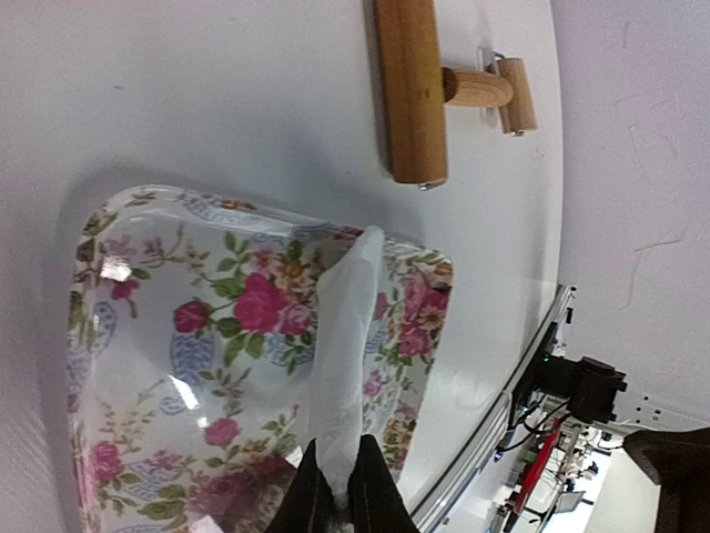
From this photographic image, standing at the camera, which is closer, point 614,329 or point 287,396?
point 287,396

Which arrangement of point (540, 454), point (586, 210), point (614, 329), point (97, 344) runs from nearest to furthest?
point (97, 344) → point (586, 210) → point (614, 329) → point (540, 454)

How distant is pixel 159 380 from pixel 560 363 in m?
0.557

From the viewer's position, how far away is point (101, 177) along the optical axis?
0.318 feet

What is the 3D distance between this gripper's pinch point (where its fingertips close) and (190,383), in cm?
6.9

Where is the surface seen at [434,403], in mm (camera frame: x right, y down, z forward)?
(75, 121, 298)

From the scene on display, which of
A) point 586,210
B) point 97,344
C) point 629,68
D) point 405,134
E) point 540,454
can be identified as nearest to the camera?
point 97,344

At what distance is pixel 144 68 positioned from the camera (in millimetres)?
98

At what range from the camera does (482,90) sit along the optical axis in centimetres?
20.8

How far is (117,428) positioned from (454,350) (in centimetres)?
26.0

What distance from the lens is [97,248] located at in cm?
9.8

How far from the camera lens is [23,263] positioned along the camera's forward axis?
8.3 centimetres

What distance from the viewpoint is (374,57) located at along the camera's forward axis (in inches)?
6.79

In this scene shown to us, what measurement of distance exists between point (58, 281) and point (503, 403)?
19.45 inches

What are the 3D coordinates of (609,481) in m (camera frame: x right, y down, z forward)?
(3.506, 2.936, 3.565)

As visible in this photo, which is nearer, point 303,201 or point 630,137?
point 303,201

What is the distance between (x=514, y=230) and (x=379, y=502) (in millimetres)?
356

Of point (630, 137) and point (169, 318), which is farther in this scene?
point (630, 137)

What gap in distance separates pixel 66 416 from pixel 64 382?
0.013m

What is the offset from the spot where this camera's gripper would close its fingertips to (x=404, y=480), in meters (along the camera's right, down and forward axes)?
(0.051, 0.141, 0.198)

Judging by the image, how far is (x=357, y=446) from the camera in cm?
7.9

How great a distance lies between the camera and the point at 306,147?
0.154 meters

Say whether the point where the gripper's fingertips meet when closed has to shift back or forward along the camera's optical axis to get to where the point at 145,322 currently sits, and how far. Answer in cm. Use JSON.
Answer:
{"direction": "forward", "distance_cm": 2.1}

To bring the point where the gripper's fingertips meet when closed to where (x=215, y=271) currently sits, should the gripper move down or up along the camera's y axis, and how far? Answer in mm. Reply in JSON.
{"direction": "up", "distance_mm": 48}

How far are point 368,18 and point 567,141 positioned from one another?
0.495 m

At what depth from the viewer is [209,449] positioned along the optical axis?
13.8 cm

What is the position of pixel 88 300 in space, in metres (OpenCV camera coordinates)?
(-0.077, 0.012, 0.095)
